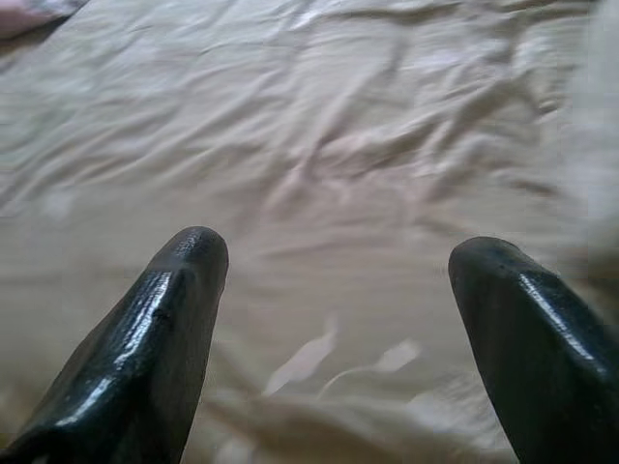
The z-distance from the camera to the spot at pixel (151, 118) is 48.2 cm.
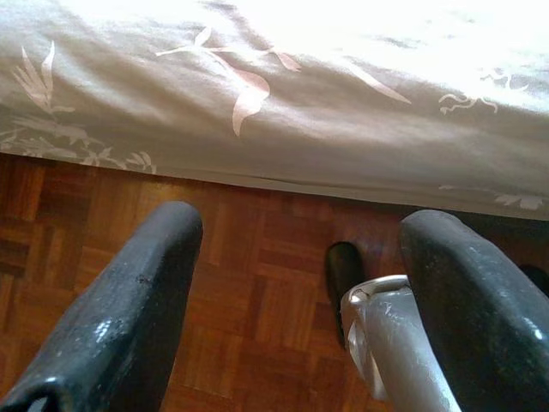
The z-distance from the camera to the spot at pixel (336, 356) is 67.5 cm.
